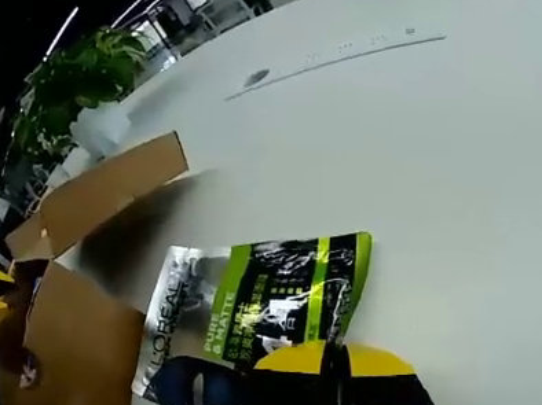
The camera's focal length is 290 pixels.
the point at (256, 155) depth estimate:
0.255 m
the point at (308, 386) depth (from camera):
0.072 m
less depth (the point at (299, 367) vs the point at (120, 13)):
The point at (299, 367)
farthest of the point at (242, 258) and the point at (395, 59):
The point at (395, 59)
spatial distance the point at (308, 386) to the point at (120, 13):
6.827 m
